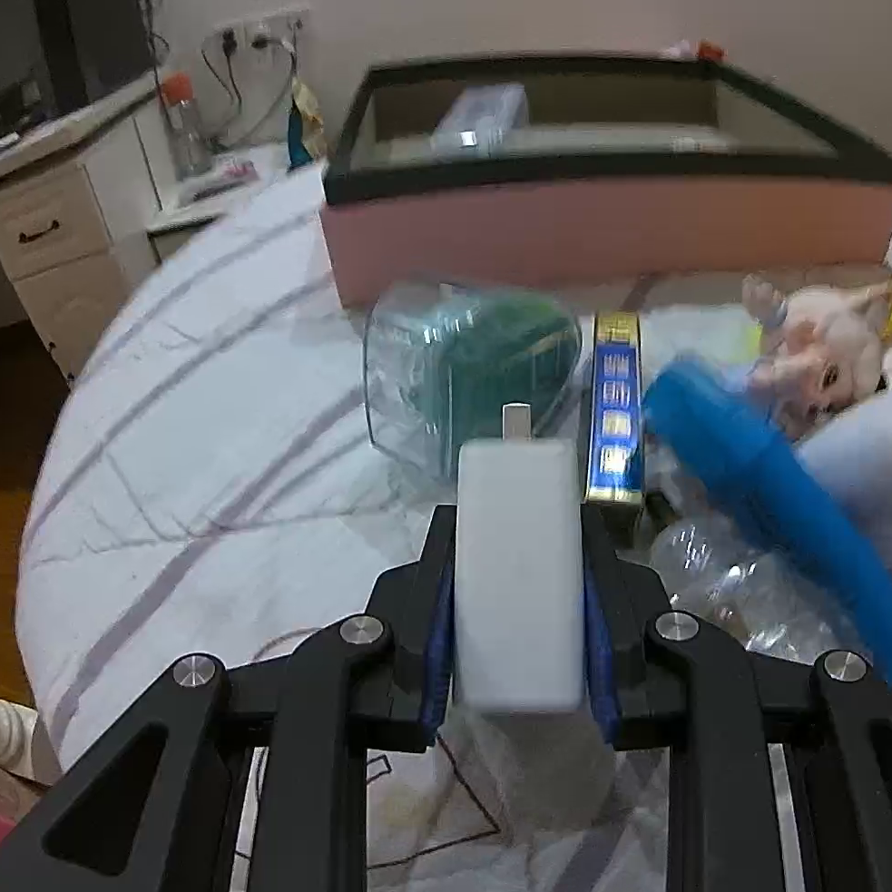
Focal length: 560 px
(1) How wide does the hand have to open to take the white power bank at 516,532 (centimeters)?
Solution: ~2 centimeters
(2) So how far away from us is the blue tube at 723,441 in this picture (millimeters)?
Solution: ~118 millimeters
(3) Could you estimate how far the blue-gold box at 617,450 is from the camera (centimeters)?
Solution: ~14 centimeters
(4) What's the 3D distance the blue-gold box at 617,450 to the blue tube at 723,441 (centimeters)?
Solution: ~3 centimeters
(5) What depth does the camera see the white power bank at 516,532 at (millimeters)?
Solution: ~99 millimeters
